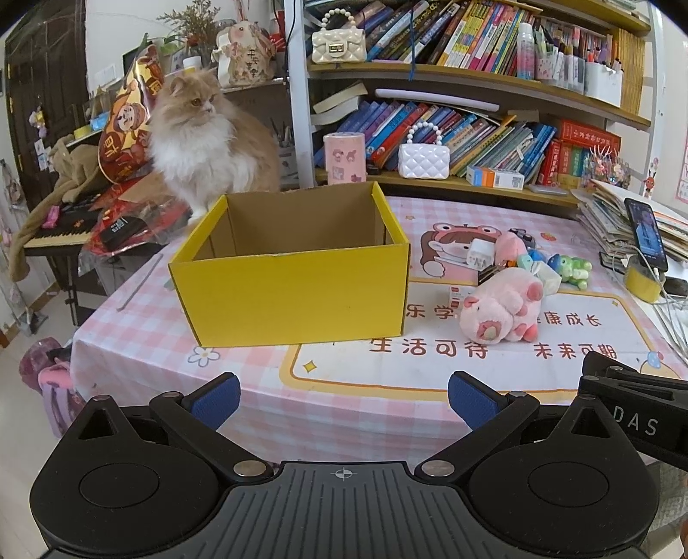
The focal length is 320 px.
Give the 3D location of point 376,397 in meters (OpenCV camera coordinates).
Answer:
(0.030, 0.097, 0.297)

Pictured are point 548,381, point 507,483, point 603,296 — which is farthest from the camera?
point 603,296

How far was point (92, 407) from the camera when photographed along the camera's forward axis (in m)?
0.071

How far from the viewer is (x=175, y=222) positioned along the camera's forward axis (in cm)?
62.0

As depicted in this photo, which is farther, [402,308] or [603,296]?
[603,296]

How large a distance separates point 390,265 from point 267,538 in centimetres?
27.9

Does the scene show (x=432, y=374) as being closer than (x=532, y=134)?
Yes

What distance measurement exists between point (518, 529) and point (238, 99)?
1218mm

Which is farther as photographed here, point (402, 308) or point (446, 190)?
point (446, 190)

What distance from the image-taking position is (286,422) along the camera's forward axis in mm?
312

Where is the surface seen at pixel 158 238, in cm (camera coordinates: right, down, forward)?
(-39.9, -12.3, 59.6)

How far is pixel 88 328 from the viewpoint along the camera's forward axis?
0.380 metres

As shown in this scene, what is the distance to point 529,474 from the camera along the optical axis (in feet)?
0.168

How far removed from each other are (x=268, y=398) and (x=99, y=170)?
112.0 cm

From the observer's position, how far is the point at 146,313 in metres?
0.409

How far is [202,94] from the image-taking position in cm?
46.4

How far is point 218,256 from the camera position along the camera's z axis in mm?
424

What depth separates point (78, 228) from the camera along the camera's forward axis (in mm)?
726

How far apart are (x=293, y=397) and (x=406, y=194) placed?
0.645 metres

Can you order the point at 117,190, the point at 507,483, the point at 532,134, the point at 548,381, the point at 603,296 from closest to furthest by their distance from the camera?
the point at 507,483 < the point at 548,381 < the point at 603,296 < the point at 532,134 < the point at 117,190

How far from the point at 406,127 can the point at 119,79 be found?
125.1 centimetres

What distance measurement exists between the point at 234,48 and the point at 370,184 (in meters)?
0.508

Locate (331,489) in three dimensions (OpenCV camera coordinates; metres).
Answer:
(-0.003, 0.037, 0.054)
